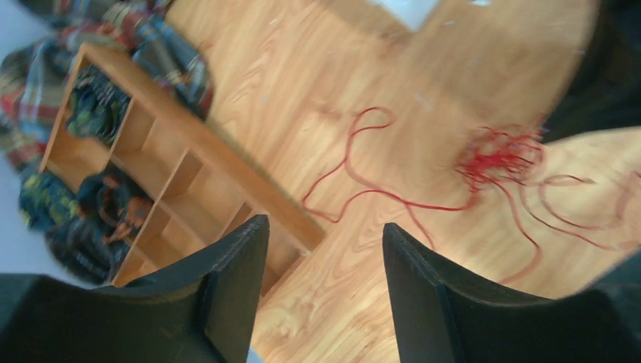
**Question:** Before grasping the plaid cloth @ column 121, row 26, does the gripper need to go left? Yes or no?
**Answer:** yes

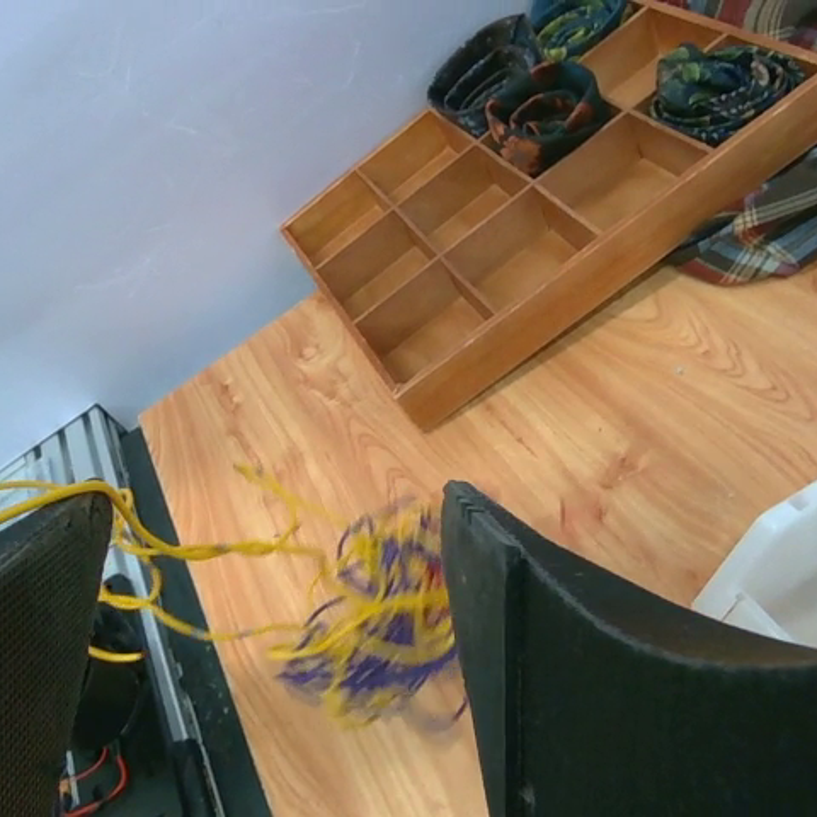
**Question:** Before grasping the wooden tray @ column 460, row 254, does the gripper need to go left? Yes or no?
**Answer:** no

